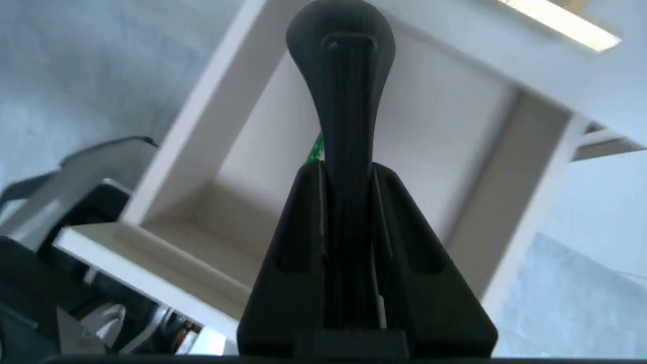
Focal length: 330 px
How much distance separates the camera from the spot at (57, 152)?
About 83.1 cm
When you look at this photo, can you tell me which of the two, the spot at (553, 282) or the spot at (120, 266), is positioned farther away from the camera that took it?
The spot at (553, 282)
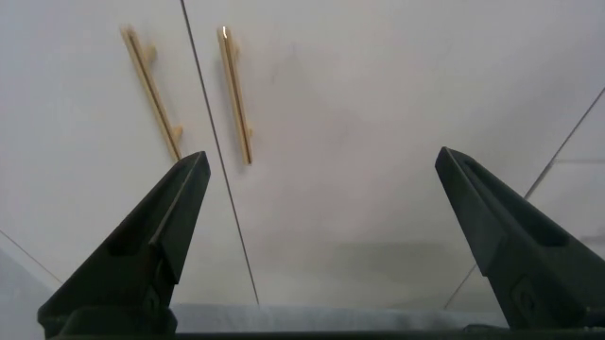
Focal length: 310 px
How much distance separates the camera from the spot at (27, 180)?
About 36.4 cm
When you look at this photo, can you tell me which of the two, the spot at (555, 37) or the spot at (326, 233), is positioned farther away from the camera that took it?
The spot at (326, 233)
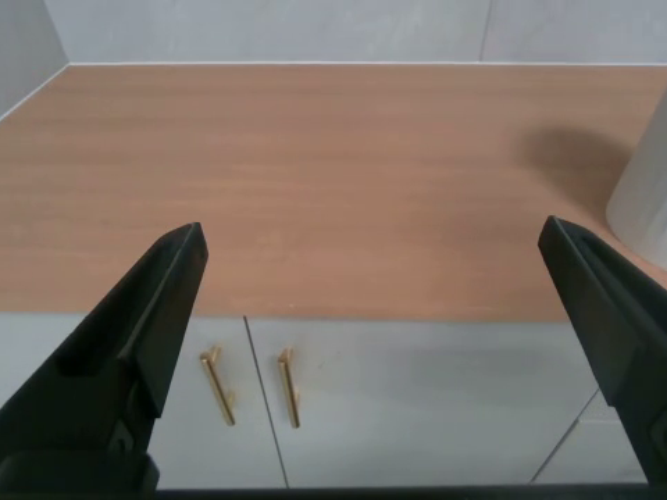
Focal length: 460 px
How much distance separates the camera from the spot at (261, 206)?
About 48.7 cm
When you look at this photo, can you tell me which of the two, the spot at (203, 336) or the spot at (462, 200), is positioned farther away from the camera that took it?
The spot at (462, 200)
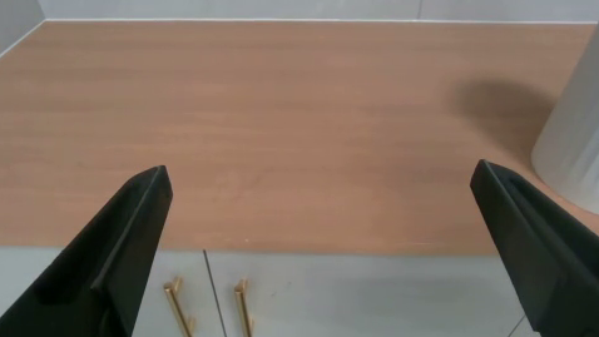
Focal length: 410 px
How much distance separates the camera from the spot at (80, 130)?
About 51.5 cm
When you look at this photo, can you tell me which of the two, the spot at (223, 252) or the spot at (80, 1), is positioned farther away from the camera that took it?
The spot at (80, 1)
